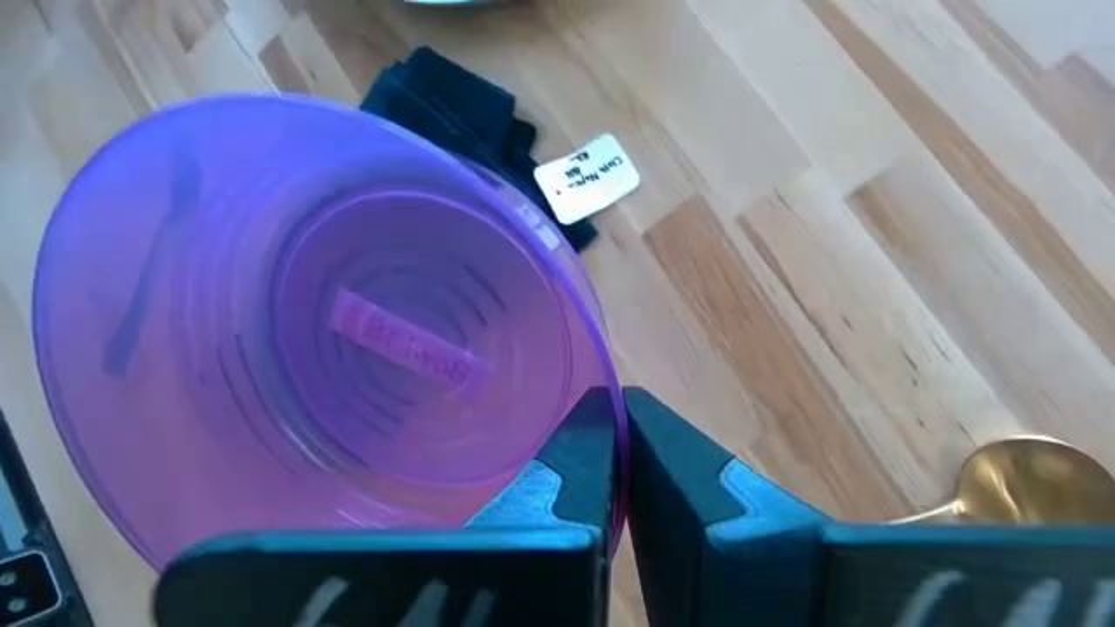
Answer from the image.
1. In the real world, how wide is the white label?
Around 3.5 cm
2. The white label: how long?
Around 4.9 cm
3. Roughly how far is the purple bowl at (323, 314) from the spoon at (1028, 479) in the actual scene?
Around 30.1 cm
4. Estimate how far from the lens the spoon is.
Around 25.3 cm
